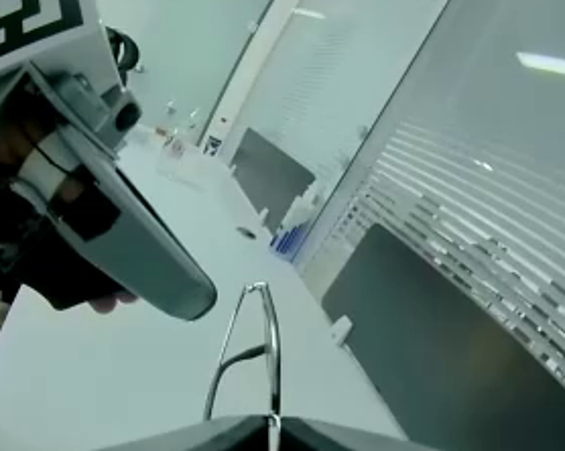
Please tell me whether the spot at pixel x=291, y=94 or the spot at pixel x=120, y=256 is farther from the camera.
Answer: the spot at pixel x=291, y=94
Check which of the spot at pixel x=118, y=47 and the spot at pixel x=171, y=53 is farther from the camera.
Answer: the spot at pixel x=171, y=53
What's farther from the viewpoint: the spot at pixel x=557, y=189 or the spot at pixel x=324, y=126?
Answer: the spot at pixel x=324, y=126
